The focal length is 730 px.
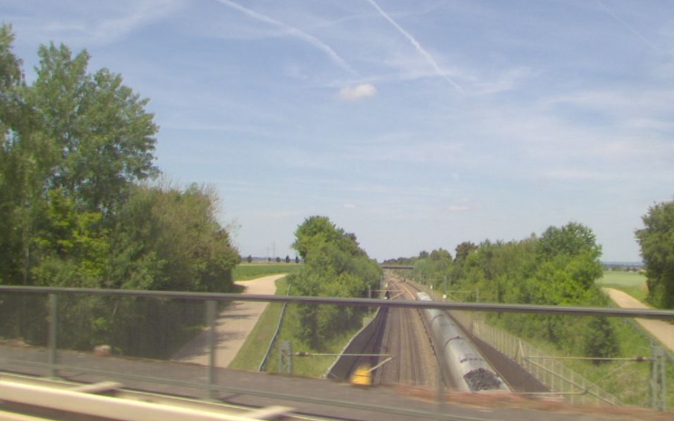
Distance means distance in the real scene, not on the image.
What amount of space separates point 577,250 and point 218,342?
251ft

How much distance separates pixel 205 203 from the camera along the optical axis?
6675 cm

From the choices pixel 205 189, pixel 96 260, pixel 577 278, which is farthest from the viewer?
pixel 205 189

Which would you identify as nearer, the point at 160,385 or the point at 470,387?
the point at 160,385

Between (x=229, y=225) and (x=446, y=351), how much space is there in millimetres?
63808

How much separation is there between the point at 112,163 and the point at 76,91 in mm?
4532

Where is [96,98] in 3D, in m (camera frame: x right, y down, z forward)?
(-14.85, -6.65, 46.62)

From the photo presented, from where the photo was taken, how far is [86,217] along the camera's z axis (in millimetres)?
40820

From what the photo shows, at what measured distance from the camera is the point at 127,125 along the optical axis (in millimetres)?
48151

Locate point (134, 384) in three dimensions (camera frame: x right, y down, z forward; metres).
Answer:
(-2.16, 1.81, 7.89)

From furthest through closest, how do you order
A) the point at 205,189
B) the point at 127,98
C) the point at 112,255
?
the point at 205,189
the point at 127,98
the point at 112,255

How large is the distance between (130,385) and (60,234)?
1371 inches

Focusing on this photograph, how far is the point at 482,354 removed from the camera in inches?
215

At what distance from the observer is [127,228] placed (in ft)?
148

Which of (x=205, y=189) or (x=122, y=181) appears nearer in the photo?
(x=122, y=181)

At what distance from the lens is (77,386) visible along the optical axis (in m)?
7.84

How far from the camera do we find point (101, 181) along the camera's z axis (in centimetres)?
4633

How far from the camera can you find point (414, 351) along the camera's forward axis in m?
5.68

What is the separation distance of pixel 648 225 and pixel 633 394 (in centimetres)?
2839

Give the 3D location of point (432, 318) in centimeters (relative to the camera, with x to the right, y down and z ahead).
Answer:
(75, 82, 569)

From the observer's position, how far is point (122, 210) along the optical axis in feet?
147

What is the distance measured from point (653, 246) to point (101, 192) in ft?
144

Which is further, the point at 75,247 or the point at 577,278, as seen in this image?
the point at 577,278
